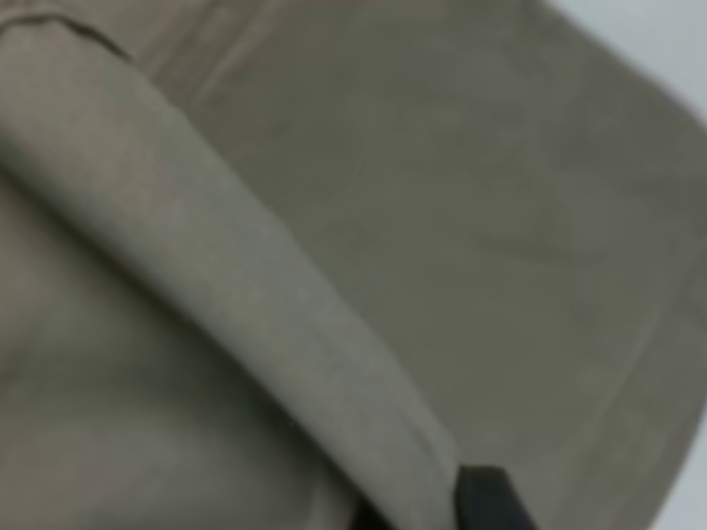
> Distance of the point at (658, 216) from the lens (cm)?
32.9 cm
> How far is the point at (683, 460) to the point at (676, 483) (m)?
0.016 m
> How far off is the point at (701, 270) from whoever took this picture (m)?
0.335 m
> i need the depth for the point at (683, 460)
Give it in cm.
32.8 cm
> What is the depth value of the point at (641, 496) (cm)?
32.4 cm
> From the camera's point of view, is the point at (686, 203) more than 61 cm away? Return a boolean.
false
